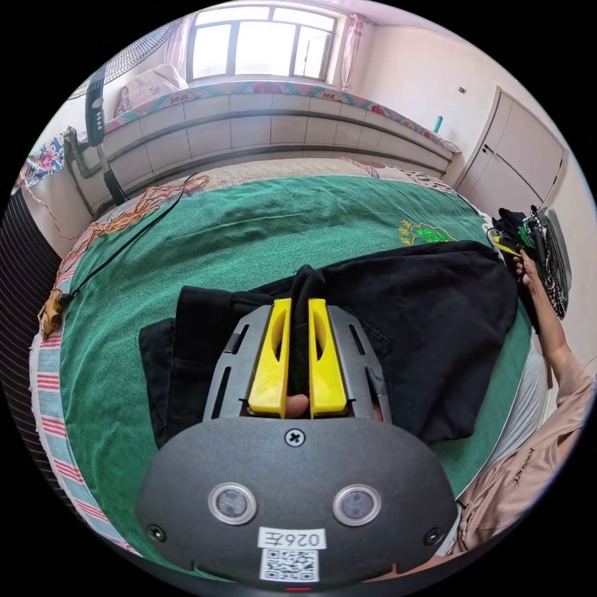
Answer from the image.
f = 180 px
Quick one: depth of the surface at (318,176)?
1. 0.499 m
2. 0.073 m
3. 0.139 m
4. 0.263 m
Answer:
1
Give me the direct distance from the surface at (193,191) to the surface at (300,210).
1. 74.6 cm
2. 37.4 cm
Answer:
2
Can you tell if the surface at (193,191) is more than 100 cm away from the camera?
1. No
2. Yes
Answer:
1
